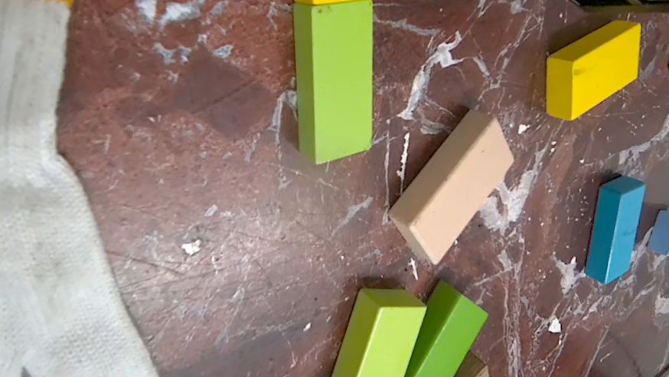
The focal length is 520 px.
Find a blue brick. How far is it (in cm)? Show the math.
Position in the image: (620, 198)
Edges: (605, 284), (625, 177)
Apparent span = √((625 − 605)² + (284 − 177)²) = 109 px
Physical span ≈ 6.6 cm
Depth = focal length × physical span ÷ apparent span = 520 × 6.6 ÷ 109 = 31.5 cm
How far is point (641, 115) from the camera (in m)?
0.330
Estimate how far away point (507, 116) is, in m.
0.250
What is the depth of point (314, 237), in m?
0.199
